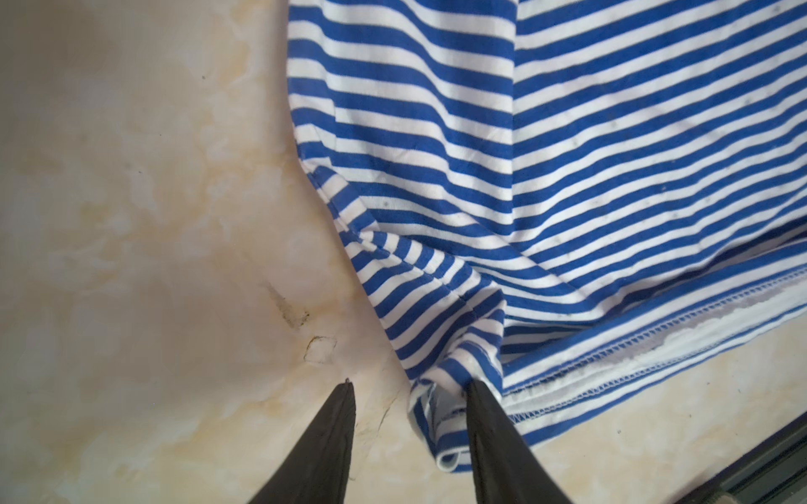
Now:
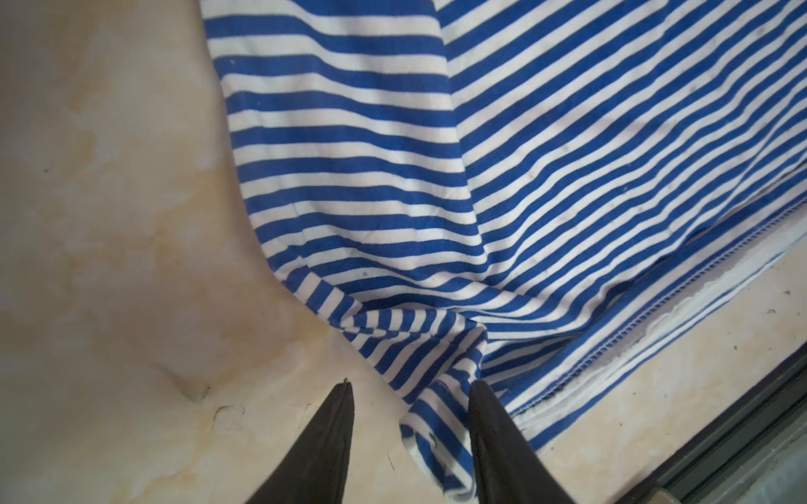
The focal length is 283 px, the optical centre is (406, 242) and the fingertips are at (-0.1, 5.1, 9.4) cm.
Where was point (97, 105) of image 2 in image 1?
[256, 18]
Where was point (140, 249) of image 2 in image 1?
[271, 164]
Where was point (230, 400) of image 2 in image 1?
[325, 331]
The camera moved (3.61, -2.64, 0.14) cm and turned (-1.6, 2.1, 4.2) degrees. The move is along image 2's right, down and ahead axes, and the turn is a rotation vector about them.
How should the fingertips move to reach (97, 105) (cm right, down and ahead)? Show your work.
In image 1: (256, 18)
Lens distortion: small
Without the rotation = (256, 18) rotated by (1.6, -2.1, -4.2) degrees = (222, 12)
Parallax in x = 222 − 97 = 125 px
Pixels from centre = 222 − 406 = -184 px
Depth = (focal length × move right − pixels from centre × move ahead) ÷ parallax = (283 × 3.61 − (-184) × 0.14) ÷ 125 = (1021.63 − (-25.76)) ÷ 125 = 1047.39 ÷ 125 = 8.4 cm
Right of the camera ≈ -9.2 cm
Down from the camera ≈ -3.8 cm
From the fingertips = (right, down, depth) − fingertips = (-9.2, -3.8, 8.4) − (-0.1, 5.1, 9.4) = (-9.1, -8.9, -1.0) cm
Would the fingertips close on that exact spot? no
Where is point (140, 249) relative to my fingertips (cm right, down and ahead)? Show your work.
In image 1: (271, 164)
Lens distortion: small
Without the rotation = (271, 164) rotated by (1.6, -2.1, -4.2) degrees = (251, 165)
Parallax in x = 251 − 140 = 111 px
Pixels from centre = 251 − 406 = -155 px
Depth = (focal length × move right − pixels from centre × move ahead) ÷ parallax = (283 × 3.61 − (-155) × 0.14) ÷ 111 = (1021.63 − (-21.7)) ÷ 111 = 1043.33 ÷ 111 = 9.4 cm
Right of the camera = (x − centre x) × depth ÷ focal length = (140 − 406) × 9.4 ÷ 283 = -8.8 cm
Down from the camera = (y − centre y) × depth ÷ focal length = (249 − 242) × 9.4 ÷ 283 = 0.2 cm
From the fingertips = (right, down, depth) − fingertips = (-8.8, 0.2, 9.4) − (-0.1, 5.1, 9.4) = (-8.7, -4.9, 0.0) cm
Would the fingertips close on that exact spot? no
